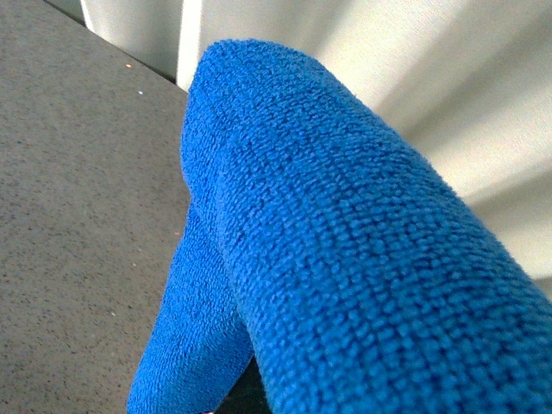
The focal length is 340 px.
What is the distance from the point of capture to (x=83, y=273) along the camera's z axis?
1.198 ft

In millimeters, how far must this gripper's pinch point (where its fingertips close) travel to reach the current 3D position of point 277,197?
43

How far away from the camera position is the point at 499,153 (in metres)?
0.327

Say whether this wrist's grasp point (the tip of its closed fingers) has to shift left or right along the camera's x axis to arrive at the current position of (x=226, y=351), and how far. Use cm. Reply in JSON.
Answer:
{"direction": "left", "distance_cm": 2.3}

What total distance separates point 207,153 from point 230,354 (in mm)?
60

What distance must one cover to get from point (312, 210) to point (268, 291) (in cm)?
1.7

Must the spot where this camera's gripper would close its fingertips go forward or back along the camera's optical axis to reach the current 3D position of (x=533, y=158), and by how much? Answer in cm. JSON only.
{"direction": "forward", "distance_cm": 21.0}

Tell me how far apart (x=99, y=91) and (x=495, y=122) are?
462mm

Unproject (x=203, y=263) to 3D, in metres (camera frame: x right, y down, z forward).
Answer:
(-0.022, 0.016, 0.102)

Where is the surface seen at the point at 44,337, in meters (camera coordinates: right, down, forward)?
(-0.228, 0.125, 0.335)

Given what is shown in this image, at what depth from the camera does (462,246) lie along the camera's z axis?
62 millimetres

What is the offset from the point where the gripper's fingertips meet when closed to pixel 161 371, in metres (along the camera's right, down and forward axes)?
(-0.048, 0.033, 0.019)

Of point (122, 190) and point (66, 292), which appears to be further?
point (122, 190)

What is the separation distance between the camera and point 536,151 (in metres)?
0.304

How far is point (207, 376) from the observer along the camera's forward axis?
110 mm

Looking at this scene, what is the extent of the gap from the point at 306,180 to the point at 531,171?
1.201 feet

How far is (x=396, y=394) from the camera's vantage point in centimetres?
4.9

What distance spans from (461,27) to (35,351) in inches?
18.59

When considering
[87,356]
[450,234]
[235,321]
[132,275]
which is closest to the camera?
[450,234]

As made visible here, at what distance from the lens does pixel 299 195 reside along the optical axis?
65mm

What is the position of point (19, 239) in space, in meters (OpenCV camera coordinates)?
(-0.270, 0.030, 0.358)

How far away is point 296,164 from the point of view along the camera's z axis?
0.226ft

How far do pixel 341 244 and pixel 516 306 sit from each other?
1.18 inches

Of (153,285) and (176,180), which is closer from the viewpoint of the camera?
(153,285)

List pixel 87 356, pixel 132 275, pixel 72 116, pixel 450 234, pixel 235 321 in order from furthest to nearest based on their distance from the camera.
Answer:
pixel 72 116 → pixel 132 275 → pixel 87 356 → pixel 235 321 → pixel 450 234

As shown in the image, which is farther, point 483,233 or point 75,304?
point 75,304

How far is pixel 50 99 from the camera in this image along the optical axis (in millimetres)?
422
